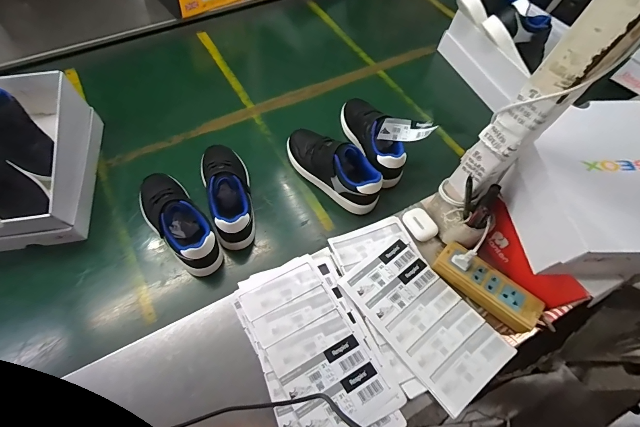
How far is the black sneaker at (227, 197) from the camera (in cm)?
59.2
